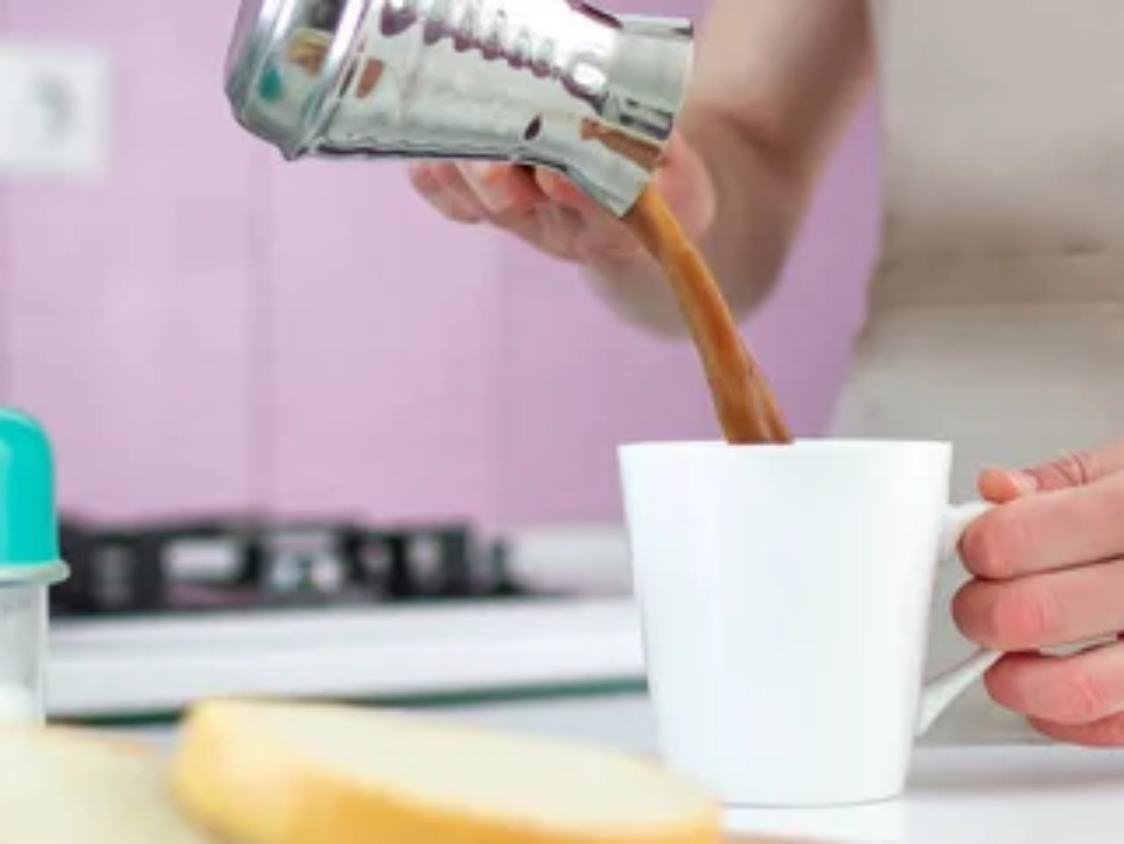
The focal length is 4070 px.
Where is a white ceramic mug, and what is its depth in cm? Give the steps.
Location: (793, 611)
Opposite edges: (775, 446), (814, 803)
Apparent span = sqrt((814 - 775)**2 + (803 - 446)**2) = 359 px
Physical span ~ 10.4 cm
Distance from the camera = focal length * physical span / apparent span = 4070 * 10.4 / 359 = 117.9 cm
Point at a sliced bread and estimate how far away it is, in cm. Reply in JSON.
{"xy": [453, 814], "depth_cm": 88.5}
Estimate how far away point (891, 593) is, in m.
1.176
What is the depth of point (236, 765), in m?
0.901
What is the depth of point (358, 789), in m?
0.879
